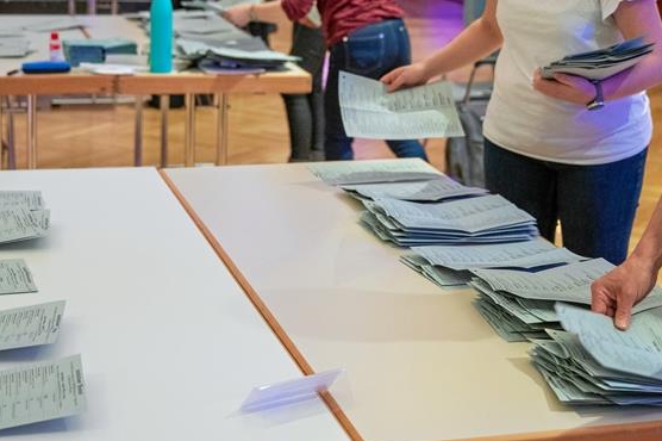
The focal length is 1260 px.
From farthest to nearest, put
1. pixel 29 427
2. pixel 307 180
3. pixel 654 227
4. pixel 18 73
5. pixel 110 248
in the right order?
1. pixel 18 73
2. pixel 307 180
3. pixel 110 248
4. pixel 654 227
5. pixel 29 427

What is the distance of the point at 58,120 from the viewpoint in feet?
22.2

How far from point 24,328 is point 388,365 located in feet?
1.68

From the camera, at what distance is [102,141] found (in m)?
6.31

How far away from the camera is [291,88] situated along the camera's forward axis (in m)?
4.02

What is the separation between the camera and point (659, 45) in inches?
100

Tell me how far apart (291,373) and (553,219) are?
131cm

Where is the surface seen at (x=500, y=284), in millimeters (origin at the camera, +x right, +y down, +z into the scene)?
(256, 95, 1908)

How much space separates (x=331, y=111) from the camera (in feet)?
14.5

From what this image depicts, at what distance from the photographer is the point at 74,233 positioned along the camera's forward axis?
2339 mm

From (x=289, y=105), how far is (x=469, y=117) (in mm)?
818

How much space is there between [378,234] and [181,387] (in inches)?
29.9

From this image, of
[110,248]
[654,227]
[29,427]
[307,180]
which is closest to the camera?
[29,427]

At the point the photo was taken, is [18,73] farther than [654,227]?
Yes

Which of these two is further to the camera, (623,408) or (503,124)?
(503,124)

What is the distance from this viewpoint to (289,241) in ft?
7.52

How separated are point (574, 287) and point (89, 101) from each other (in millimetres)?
5659

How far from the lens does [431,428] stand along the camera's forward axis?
5.09 feet

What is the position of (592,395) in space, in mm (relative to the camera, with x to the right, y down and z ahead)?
(329, 219, 1601)

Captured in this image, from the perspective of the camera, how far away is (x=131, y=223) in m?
2.41

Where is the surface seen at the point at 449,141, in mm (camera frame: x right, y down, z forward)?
(465, -311, 4934)

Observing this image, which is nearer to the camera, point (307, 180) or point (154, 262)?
point (154, 262)

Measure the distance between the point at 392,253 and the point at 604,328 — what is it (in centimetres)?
60
